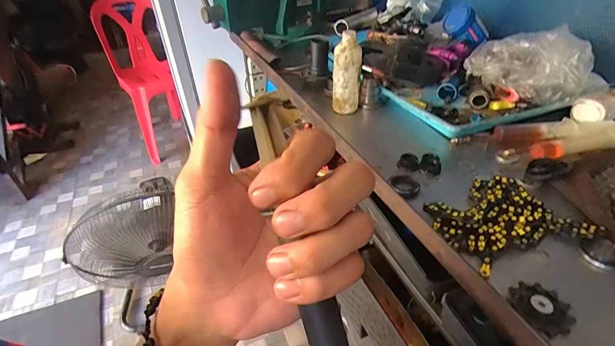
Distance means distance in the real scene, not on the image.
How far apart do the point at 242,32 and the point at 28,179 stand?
168.1cm

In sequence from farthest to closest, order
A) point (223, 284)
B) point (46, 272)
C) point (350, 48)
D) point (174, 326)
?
1. point (46, 272)
2. point (350, 48)
3. point (174, 326)
4. point (223, 284)

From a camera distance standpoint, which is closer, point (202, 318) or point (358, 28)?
point (202, 318)

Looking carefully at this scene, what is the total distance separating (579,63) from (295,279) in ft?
1.69

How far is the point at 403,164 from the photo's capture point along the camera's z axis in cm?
41.4

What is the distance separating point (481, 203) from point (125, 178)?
6.123ft

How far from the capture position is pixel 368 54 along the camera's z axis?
2.298 feet

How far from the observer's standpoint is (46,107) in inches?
84.13

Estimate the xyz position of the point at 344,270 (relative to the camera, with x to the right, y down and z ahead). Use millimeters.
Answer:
(19, 49, 175)

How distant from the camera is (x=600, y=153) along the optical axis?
1.342 ft

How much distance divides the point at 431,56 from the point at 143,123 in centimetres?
176.4

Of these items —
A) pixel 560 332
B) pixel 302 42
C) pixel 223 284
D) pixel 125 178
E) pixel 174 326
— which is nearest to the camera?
pixel 223 284

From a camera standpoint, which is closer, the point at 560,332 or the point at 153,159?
the point at 560,332

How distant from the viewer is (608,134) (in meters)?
0.42

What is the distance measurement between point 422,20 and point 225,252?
2.321 ft

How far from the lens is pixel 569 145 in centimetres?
41.9

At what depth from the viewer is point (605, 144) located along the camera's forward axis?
16.46 inches

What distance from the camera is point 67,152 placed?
1.96 m

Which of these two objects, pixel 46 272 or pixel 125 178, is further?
pixel 125 178

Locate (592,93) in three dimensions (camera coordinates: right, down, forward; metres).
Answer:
(0.379, -0.106, 0.458)

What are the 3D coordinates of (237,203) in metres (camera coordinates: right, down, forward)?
(-0.038, 0.016, 0.187)

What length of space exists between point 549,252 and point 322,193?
0.27m

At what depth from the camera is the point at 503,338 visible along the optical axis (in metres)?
0.32
